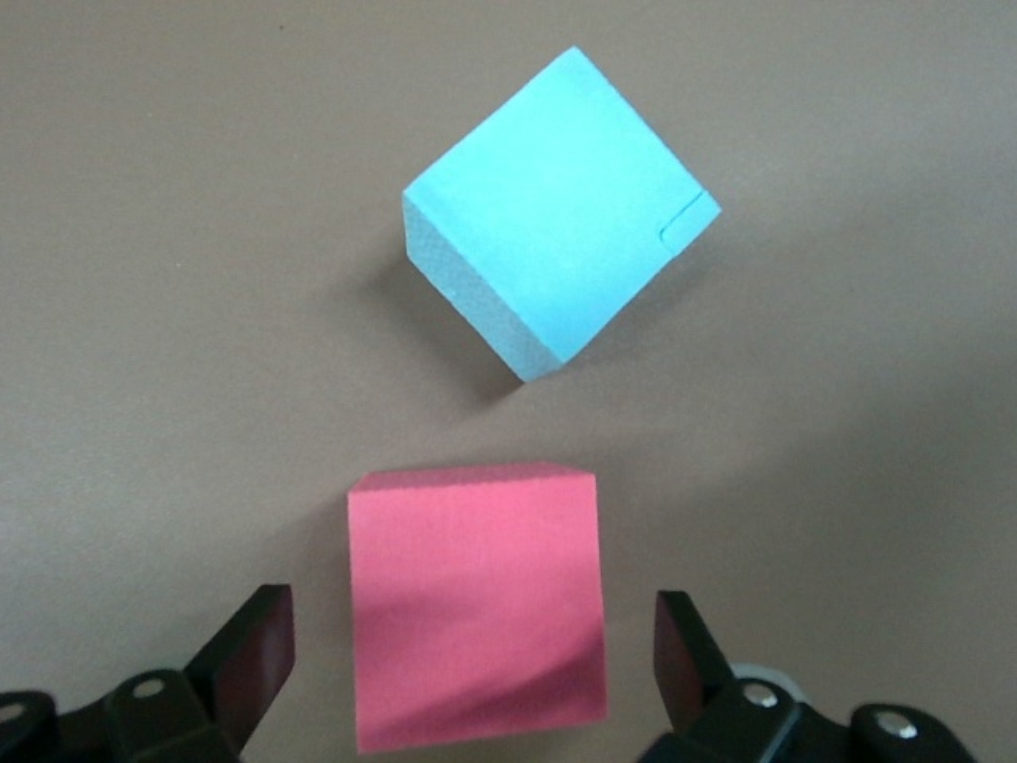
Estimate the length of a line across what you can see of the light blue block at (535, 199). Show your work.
Physical span ~ 5.7 cm
Edge pixels: (473, 131), (628, 301)
Span in pixels = sqrt((628 - 473)**2 + (301 - 131)**2) = 230 px
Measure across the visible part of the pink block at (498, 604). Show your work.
Physical span ~ 5.7 cm
Edge pixels: (354, 613), (601, 598)
Span in pixels = sqrt((601 - 354)**2 + (613 - 598)**2) = 247 px
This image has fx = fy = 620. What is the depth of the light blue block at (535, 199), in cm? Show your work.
Depth = focal length * physical span / span in pixels = 620 * 5.7 / 230 = 15.4 cm
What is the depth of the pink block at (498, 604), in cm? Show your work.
Depth = focal length * physical span / span in pixels = 620 * 5.7 / 247 = 14.3 cm
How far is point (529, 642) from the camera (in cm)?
14.3
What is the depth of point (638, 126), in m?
0.158
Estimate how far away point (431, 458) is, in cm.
20.1
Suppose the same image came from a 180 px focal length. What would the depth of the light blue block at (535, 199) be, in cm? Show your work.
Depth = focal length * physical span / span in pixels = 180 * 5.7 / 230 = 4.5 cm
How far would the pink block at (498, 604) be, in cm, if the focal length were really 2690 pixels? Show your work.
Depth = focal length * physical span / span in pixels = 2690 * 5.7 / 247 = 62.1 cm
